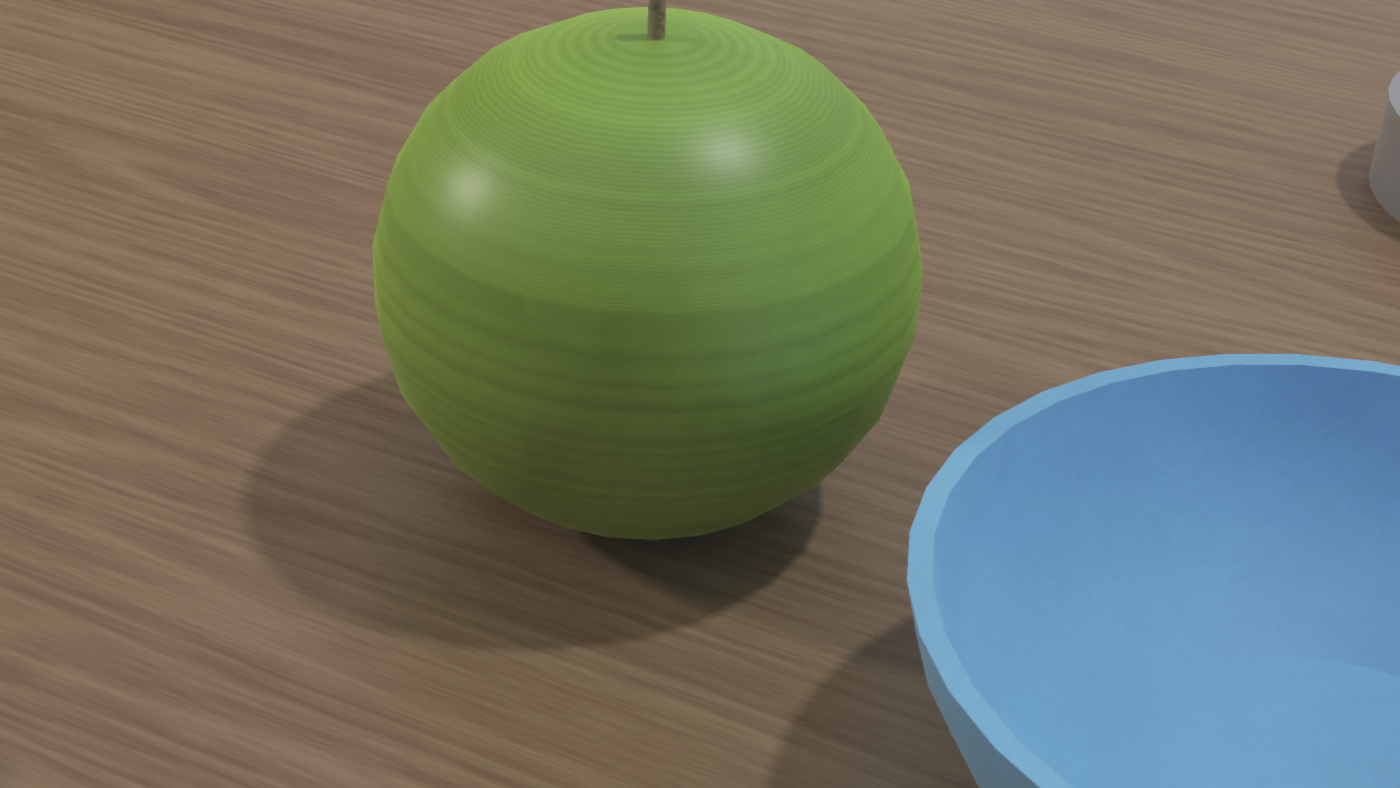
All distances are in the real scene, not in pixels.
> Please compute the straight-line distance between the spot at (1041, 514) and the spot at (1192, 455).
1.1 in
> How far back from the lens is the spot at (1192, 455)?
12.0 in
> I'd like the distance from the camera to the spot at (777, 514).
13.0 in
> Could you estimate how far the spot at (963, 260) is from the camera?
15.9 in
